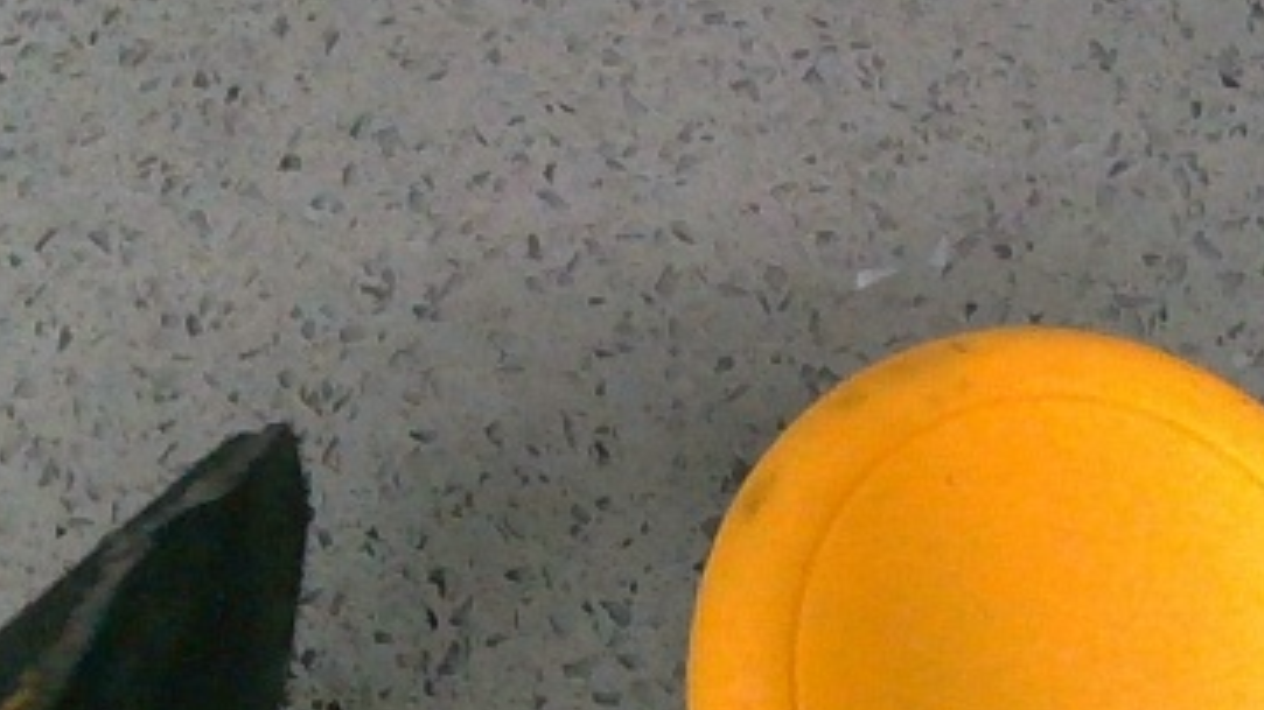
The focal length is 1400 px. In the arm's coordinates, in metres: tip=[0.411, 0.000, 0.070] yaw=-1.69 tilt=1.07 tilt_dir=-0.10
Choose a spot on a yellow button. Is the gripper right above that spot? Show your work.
Yellow button: at (1076, 652)
Spot straight below the gripper: (807, 458)
Offset right in the picture ≈ 0.011 m
Offset up in the picture ≈ -0.019 m
Picture right, in the arm's axes = (cos(yaw), sin(yaw)) = (cos(-1.69), sin(-1.69)) = (-0.119, -0.993)
Picture up, in the arm's axes = (-sin(yaw), cos(yaw)) = (0.993, -0.119)
Move = offset right * picture right + offset up * picture up = 0.011 * (-0.119, -0.993) + (-0.019) * (0.993, -0.119) = (-0.020, -0.009) m
New position = tip + move = (0.411, 0.000) + (-0.020, -0.009) = (0.391, -0.009) m
Length of the move = sqrt((-0.020)^2 + (-0.009)^2) = 0.022 m
Lined up (within 0.02 m)? 0.022 >= 0.02, so no
